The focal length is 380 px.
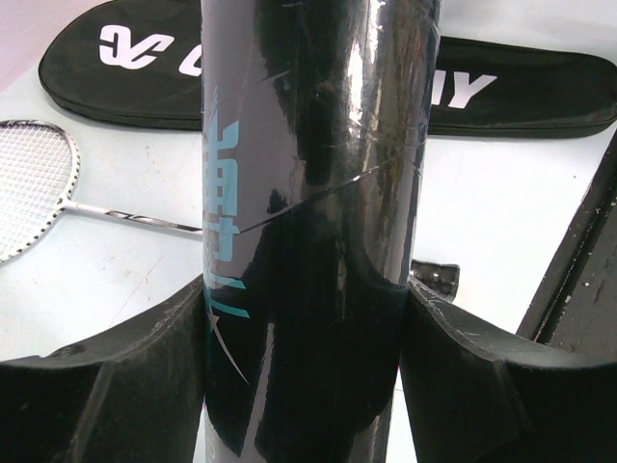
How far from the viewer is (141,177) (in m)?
0.42

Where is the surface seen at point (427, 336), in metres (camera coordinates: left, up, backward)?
(-0.031, -0.027, -0.101)

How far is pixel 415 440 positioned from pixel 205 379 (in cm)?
6.7

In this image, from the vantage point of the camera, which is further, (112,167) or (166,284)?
(112,167)

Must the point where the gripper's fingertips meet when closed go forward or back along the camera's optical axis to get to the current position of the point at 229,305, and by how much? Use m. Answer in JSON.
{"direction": "back", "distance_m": 0.047}

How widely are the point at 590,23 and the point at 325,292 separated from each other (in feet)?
1.69

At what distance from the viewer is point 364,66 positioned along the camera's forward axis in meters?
0.09

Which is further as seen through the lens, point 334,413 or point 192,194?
point 192,194

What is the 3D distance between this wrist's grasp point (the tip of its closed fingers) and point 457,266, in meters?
0.20

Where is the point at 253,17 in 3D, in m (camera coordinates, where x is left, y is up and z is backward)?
(0.014, 0.051, -0.088)

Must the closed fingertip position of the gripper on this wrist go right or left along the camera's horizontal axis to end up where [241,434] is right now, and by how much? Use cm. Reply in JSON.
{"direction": "left", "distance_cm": 1.8}

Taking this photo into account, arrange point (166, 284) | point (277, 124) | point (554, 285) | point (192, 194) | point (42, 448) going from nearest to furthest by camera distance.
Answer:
point (42, 448), point (277, 124), point (554, 285), point (166, 284), point (192, 194)

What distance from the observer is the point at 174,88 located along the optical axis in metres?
0.46

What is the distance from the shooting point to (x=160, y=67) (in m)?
0.48

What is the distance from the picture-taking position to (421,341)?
0.11 meters

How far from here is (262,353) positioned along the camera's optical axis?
0.327 feet

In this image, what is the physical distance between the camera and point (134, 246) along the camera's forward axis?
388mm

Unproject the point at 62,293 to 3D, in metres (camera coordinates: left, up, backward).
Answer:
(0.252, -0.060, -0.377)

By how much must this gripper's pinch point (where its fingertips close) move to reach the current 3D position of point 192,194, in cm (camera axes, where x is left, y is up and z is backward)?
(12.6, 6.1, -25.5)

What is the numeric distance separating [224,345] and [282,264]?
3.2cm

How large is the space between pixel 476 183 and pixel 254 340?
0.33 m

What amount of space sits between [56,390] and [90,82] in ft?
1.76

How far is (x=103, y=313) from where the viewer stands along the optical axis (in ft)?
1.19

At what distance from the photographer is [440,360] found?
9.2cm

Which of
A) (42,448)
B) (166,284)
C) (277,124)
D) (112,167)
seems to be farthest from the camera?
(112,167)

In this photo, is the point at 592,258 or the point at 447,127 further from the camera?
the point at 447,127

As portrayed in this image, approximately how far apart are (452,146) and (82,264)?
0.40m
